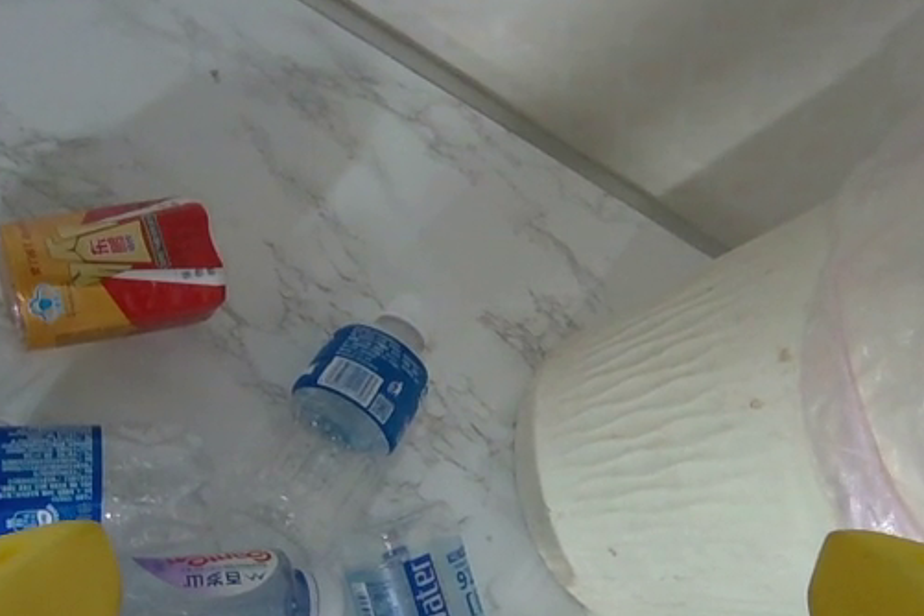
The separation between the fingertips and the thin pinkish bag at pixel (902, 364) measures 23.3 cm.
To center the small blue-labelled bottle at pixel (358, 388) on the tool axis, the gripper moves 5.5 cm left and 13.0 cm down.
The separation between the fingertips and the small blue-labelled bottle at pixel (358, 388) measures 27.7 cm.
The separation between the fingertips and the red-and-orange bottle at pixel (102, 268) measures 28.0 cm.
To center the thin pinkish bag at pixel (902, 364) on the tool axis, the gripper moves 15.9 cm right and 6.4 cm down.
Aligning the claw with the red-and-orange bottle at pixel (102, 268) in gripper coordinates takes 16.2 cm left and 5.7 cm down.
